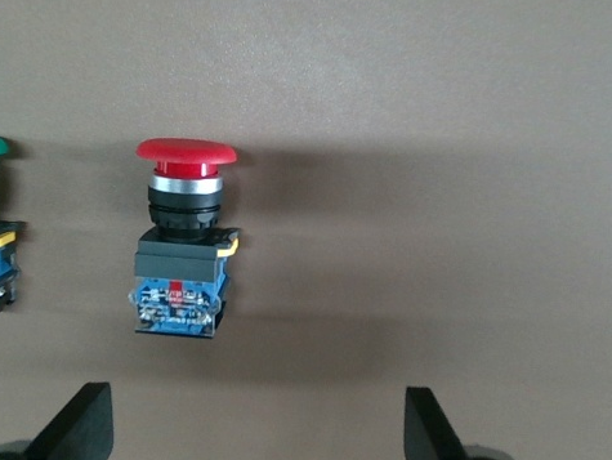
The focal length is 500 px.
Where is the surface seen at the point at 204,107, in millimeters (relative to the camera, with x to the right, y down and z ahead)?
(-44, -53, 212)

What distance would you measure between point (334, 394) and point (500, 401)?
0.080 m

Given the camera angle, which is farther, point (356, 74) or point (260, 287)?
point (260, 287)

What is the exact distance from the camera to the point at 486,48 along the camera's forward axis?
0.206 m

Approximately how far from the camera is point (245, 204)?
22.1 cm

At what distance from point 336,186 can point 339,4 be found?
0.247 feet

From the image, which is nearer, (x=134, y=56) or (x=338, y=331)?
(x=134, y=56)

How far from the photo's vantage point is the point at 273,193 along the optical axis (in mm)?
220

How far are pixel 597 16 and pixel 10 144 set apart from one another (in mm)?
255

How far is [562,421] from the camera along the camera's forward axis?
0.245m

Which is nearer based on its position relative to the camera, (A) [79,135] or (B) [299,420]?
(A) [79,135]

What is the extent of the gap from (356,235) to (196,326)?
0.079 metres

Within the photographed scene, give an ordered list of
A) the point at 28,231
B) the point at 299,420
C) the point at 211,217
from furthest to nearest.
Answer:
the point at 299,420 > the point at 28,231 > the point at 211,217

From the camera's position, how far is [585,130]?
21.4 centimetres

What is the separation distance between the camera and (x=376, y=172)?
0.714ft

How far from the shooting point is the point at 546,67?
208 millimetres

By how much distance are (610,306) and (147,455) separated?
0.764 feet

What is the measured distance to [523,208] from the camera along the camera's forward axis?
22.1cm

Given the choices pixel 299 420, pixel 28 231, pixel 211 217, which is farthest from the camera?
pixel 299 420

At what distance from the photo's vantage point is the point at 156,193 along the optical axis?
19.2 cm

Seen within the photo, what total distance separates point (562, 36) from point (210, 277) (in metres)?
0.176

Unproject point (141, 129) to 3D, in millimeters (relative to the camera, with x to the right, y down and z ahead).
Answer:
(-72, -44, 214)

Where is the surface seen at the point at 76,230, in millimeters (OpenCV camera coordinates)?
(-104, 0, 223)
